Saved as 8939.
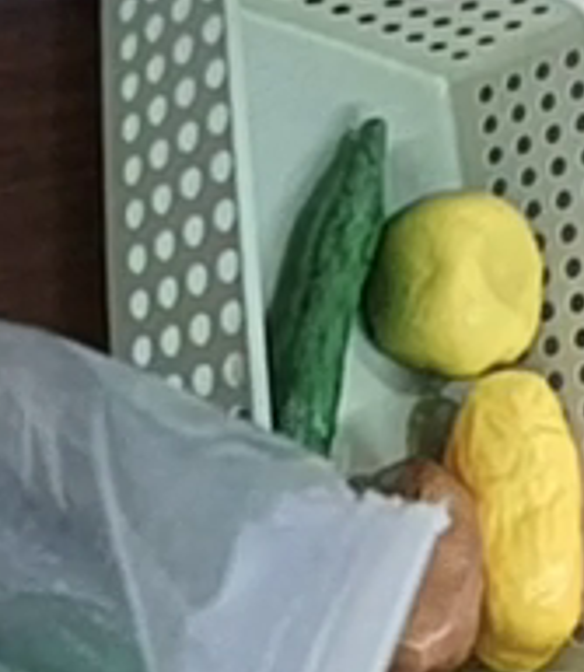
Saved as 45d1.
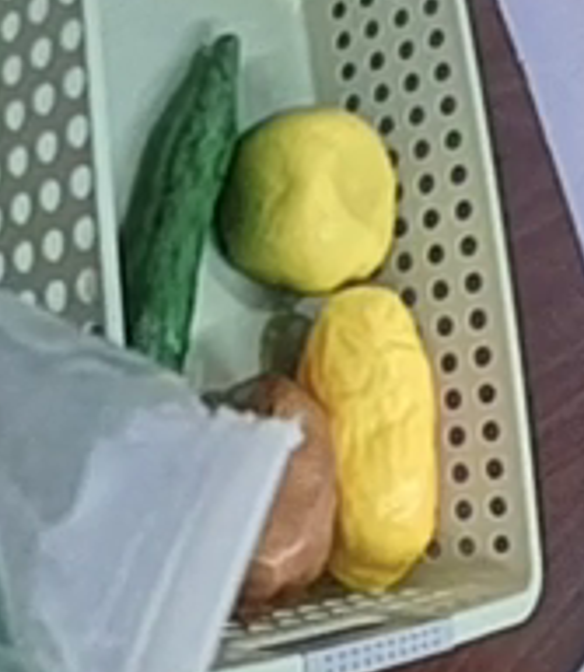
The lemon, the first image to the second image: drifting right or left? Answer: left
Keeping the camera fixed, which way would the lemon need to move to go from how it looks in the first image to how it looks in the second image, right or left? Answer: left
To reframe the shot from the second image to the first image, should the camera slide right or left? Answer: left
